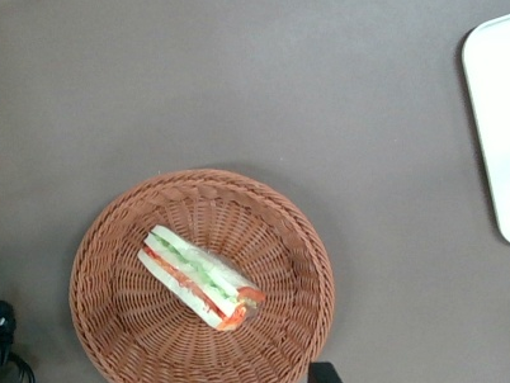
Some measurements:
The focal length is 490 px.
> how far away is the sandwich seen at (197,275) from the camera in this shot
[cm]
The camera is 50.7 centimetres from the sandwich seen at (197,275).
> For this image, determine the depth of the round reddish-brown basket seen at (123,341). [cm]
Its depth is about 57.6 centimetres.
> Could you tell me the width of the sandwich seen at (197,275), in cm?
Approximately 5.8 centimetres.
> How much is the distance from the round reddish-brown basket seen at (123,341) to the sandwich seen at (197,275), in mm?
Somewhere around 144 millimetres.
